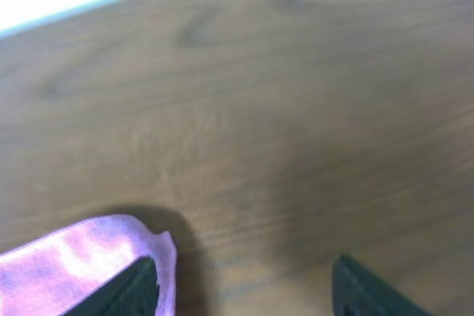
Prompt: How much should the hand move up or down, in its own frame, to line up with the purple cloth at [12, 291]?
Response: Move the gripper 9.5 cm down.

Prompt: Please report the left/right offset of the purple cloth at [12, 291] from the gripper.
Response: Close to 15.9 cm left.

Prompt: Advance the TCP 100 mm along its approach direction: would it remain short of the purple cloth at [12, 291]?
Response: No

